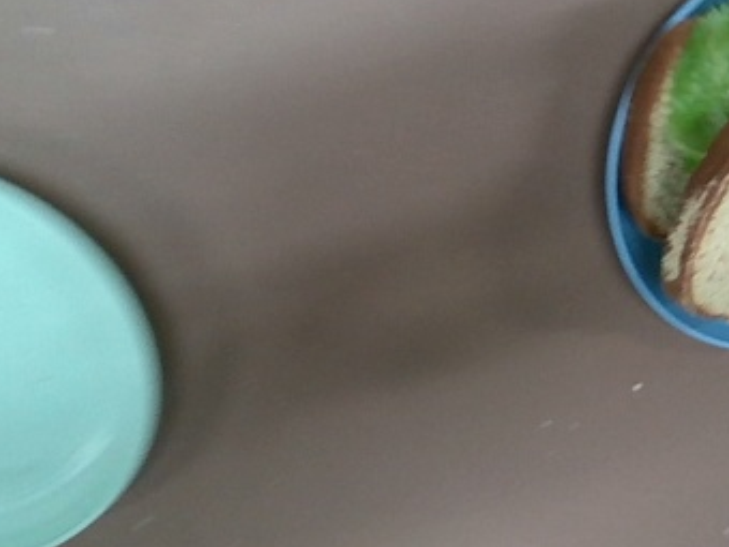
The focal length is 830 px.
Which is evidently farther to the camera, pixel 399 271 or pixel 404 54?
pixel 399 271

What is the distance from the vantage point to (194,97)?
14.64 inches

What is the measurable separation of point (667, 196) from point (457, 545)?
23.1cm

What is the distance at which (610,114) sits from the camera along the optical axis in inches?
15.36

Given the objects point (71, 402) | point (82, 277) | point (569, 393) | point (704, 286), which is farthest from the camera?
point (569, 393)

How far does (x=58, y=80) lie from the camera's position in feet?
1.20

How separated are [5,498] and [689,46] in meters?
0.38

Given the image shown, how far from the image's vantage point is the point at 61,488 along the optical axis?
413 millimetres

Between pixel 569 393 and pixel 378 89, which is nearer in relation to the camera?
pixel 378 89

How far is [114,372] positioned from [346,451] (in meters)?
0.12

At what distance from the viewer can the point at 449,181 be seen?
39.4cm

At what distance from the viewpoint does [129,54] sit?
36.4 centimetres

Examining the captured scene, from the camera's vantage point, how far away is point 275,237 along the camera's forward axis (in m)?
0.40

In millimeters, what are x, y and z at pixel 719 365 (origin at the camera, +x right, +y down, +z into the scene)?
(199, 51, 443)

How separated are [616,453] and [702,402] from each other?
0.188 feet

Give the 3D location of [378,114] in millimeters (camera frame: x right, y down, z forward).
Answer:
(7, -71, 381)

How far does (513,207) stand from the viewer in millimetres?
401

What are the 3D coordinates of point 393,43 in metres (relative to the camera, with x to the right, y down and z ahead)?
(0.014, -0.100, 0.371)

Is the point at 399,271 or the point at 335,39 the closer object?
the point at 335,39

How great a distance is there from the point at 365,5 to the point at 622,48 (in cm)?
12.0

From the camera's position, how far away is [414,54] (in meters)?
0.37

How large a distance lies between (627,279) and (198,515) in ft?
0.83

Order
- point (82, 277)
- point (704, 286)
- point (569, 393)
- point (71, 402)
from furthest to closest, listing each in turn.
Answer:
1. point (569, 393)
2. point (71, 402)
3. point (82, 277)
4. point (704, 286)
